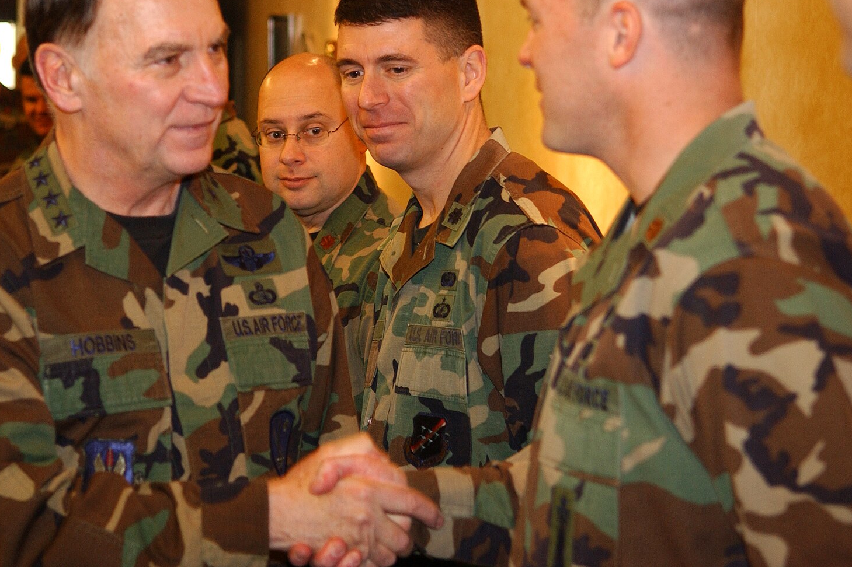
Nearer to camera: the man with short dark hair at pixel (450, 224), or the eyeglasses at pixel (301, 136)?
man with short dark hair
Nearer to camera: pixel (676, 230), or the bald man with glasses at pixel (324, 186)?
pixel (676, 230)
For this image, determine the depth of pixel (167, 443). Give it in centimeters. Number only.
153.9
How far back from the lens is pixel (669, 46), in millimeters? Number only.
1435
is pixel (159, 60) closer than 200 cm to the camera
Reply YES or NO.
YES.
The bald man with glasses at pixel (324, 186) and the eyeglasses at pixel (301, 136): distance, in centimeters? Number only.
8.8
